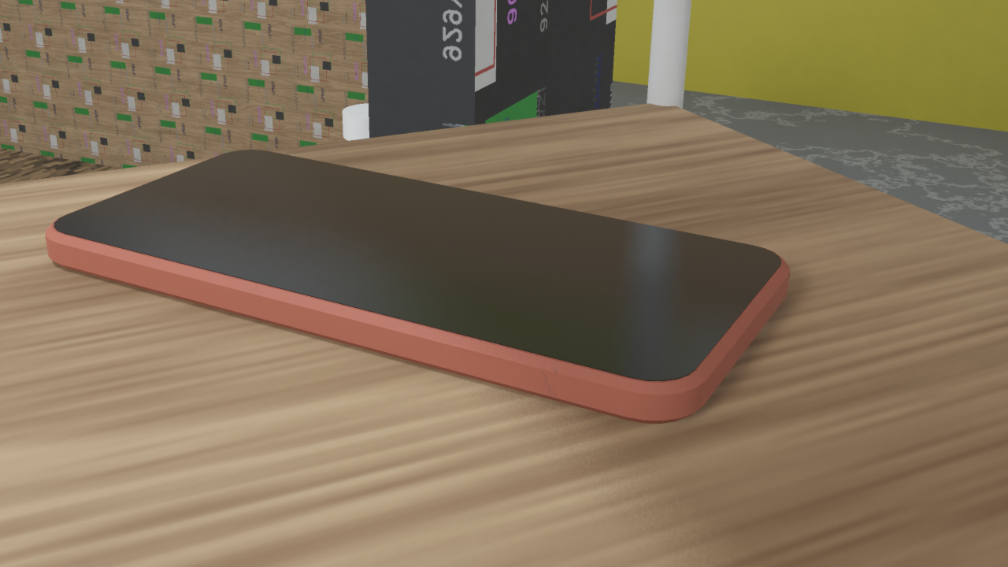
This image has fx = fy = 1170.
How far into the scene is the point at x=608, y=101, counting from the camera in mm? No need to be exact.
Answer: 687 mm
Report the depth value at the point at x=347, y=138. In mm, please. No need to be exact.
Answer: 595 mm
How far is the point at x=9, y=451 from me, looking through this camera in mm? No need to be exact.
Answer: 189 mm
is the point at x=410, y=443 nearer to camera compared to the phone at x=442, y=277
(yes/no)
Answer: yes
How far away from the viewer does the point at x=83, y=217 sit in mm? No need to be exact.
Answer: 264 mm
